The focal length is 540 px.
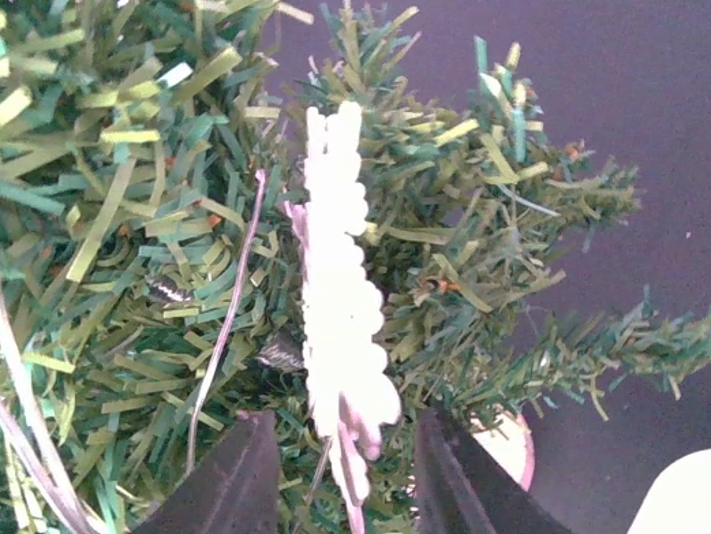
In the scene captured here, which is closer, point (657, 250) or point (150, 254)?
point (150, 254)

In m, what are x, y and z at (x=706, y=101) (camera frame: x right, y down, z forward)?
(0.266, -0.125, 0.409)

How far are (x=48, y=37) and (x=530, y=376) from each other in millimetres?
192

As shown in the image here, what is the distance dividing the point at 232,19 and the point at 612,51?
45.9cm

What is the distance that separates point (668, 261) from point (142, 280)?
1.225 feet

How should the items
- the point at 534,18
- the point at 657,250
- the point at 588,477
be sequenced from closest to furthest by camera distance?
1. the point at 588,477
2. the point at 657,250
3. the point at 534,18

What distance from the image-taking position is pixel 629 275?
379 millimetres

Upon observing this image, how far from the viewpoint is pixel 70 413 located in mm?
95

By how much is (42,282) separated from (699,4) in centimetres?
54.0

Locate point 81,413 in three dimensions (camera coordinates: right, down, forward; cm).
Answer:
(-5.2, 2.8, 10.0)

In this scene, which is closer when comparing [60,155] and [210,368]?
[60,155]

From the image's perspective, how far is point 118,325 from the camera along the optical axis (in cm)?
10.5

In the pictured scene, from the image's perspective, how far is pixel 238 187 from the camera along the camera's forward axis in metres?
0.11

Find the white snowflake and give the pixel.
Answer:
(337,276)

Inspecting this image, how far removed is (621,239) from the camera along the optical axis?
0.39 m

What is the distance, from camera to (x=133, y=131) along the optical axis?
7.6 cm

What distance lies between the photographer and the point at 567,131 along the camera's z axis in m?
0.44

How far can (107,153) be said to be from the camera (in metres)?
0.08
